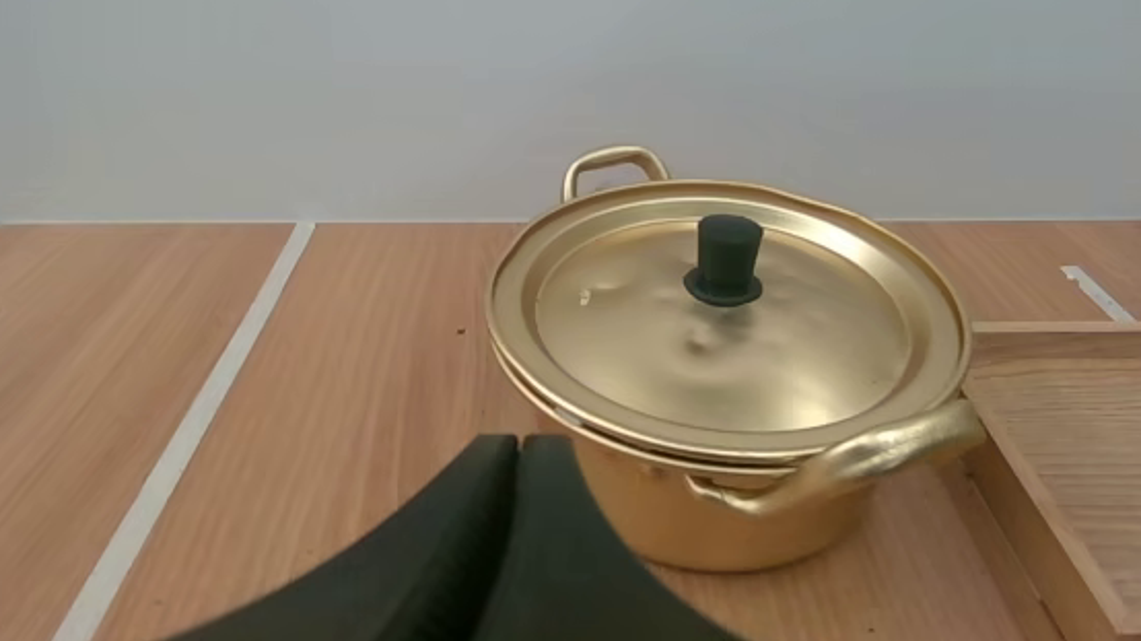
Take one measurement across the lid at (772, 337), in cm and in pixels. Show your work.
True size ≈ 16.5 cm
Edge pixels: (505, 258), (955, 392)
Size in the image = √((955 − 505)² + (392 − 258)²) = 470 px
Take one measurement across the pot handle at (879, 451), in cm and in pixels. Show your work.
True size ≈ 7.4 cm
Edge pixels: (716, 500), (980, 422)
Size in the image = √((980 − 716)² + (500 − 422)²) = 275 px
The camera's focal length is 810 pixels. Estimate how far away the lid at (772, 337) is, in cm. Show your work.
Distance from the camera = focal length × true size ÷ size in the image = 810 × 16.5 ÷ 470 = 28.4 cm
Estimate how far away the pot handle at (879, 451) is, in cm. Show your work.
Distance from the camera = focal length × true size ÷ size in the image = 810 × 7.4 ÷ 275 = 21.8 cm
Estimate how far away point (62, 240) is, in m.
0.463
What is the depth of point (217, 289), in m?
0.422
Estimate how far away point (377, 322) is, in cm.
39.9
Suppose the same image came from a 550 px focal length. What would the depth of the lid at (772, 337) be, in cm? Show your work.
Distance from the camera = focal length × true size ÷ size in the image = 550 × 16.5 ÷ 470 = 19.3 cm
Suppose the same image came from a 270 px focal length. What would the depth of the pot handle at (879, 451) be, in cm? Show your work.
Distance from the camera = focal length × true size ÷ size in the image = 270 × 7.4 ÷ 275 = 7.3 cm
